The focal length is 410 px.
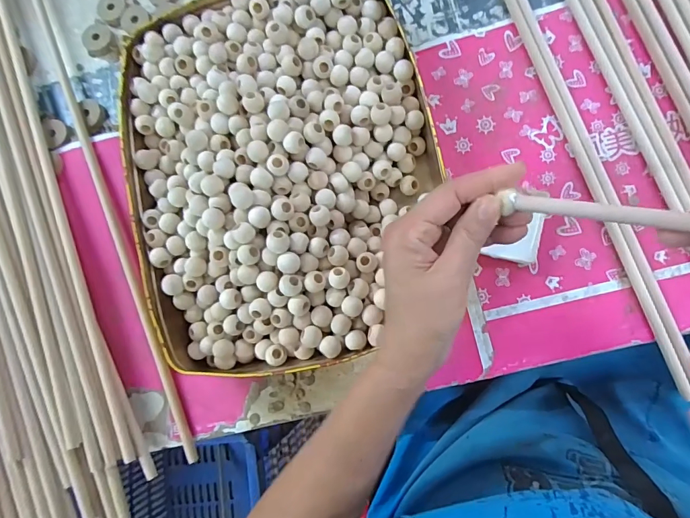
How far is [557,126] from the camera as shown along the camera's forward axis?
0.40 m

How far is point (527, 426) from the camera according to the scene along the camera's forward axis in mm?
392

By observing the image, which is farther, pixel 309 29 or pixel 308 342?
pixel 309 29

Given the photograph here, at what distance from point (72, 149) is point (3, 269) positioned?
0.15 meters

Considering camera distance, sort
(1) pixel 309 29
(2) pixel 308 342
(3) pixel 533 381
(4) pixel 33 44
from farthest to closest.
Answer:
(4) pixel 33 44, (3) pixel 533 381, (1) pixel 309 29, (2) pixel 308 342

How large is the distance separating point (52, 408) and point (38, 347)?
0.206 ft

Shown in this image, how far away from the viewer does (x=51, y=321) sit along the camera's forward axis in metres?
0.44

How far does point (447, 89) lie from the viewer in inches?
16.96

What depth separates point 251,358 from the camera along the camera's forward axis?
1.329 feet

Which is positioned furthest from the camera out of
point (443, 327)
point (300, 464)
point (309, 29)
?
point (309, 29)

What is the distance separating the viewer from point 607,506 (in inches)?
9.47

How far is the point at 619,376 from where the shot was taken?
0.45 m

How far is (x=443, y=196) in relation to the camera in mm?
253

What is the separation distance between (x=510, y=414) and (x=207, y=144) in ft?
1.34

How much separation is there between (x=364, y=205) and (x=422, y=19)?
22.6 centimetres

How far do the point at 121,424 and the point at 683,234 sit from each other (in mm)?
493

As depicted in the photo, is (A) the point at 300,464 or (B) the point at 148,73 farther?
(B) the point at 148,73

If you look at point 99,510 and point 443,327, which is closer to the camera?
point 443,327

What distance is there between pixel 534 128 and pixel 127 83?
0.41 metres

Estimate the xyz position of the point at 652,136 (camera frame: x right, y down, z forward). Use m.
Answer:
(0.301, -0.119, 0.375)

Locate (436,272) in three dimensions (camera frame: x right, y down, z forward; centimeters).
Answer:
(5.8, 0.9, 25.1)

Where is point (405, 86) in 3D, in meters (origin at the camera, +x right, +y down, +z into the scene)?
(0.060, -0.168, 0.399)

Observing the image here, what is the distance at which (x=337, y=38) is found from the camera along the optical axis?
41.0 cm
